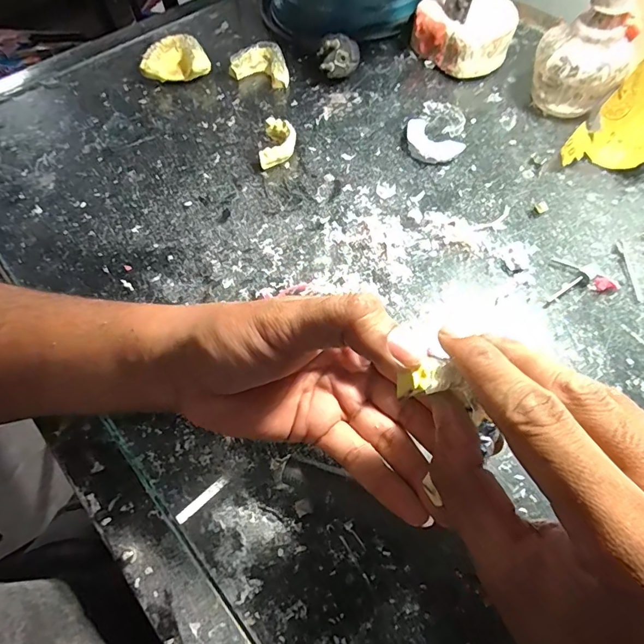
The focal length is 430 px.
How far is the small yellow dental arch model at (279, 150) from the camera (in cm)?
37.1
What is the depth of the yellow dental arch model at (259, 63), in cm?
42.5
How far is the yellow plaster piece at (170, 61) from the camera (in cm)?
42.9
